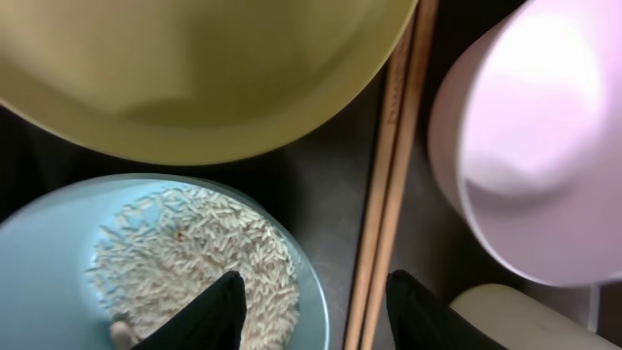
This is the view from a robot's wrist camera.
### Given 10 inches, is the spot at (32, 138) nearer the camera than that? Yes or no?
yes

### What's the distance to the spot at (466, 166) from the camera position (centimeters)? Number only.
14.8

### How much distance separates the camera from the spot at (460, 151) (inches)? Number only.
3.9

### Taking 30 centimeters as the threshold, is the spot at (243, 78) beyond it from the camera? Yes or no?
no

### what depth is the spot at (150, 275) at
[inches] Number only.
5.5

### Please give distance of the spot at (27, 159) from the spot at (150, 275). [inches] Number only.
2.7

